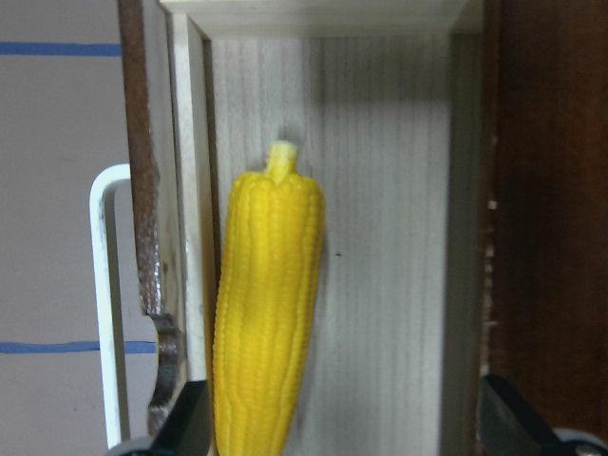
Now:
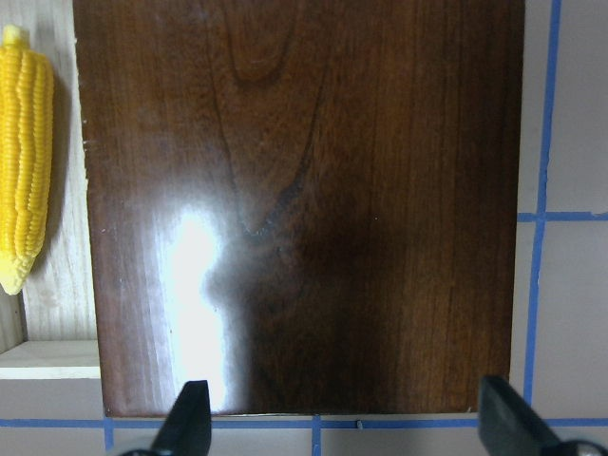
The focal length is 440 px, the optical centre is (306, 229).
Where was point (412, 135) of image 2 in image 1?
out of view
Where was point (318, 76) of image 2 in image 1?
out of view
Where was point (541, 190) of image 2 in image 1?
out of view
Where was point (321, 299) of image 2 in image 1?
out of view
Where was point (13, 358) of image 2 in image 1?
out of view
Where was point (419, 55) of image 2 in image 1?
out of view
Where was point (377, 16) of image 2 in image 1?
out of view
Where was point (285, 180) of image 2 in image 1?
out of view
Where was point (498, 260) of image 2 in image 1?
out of view
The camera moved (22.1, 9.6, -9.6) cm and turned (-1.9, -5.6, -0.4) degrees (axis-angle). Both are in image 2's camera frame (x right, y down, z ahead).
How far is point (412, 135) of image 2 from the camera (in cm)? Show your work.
Match in image 1: out of view, so can't triangulate
Depth by eye: about 26.2 cm
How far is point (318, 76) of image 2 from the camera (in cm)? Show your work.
Match in image 1: out of view, so can't triangulate
Depth by eye: about 25.7 cm
